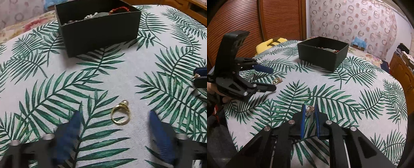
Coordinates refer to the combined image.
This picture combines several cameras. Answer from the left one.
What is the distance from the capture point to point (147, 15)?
0.284 metres

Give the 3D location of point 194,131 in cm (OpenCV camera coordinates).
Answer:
(10.4, 5.7, 10.8)

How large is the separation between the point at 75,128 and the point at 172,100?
118 millimetres

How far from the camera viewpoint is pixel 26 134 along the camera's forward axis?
0.381ft

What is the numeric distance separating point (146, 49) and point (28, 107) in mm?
199

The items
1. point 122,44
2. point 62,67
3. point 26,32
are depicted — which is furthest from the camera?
point 26,32

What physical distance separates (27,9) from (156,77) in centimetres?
210.6

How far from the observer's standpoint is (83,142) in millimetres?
113

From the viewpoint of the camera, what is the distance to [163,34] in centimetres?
22.4

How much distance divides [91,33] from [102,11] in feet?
0.445

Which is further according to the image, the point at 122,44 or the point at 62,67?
the point at 122,44

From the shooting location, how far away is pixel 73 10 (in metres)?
0.231

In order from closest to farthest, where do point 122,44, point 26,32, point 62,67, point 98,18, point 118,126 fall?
point 118,126 → point 98,18 → point 62,67 → point 122,44 → point 26,32

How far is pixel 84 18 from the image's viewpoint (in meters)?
0.231

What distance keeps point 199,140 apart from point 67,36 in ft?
0.699

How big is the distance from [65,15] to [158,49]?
0.204 meters

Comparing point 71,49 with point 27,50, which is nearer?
point 71,49

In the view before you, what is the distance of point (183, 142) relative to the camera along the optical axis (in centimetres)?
6.4

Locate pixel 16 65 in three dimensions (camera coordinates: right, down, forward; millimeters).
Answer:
(-161, -33, 186)

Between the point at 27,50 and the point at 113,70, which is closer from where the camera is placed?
the point at 113,70

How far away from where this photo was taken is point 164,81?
15.3cm

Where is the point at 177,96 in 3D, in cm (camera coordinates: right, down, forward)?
(9.5, 1.6, 13.9)

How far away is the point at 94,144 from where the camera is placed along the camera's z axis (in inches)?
4.40
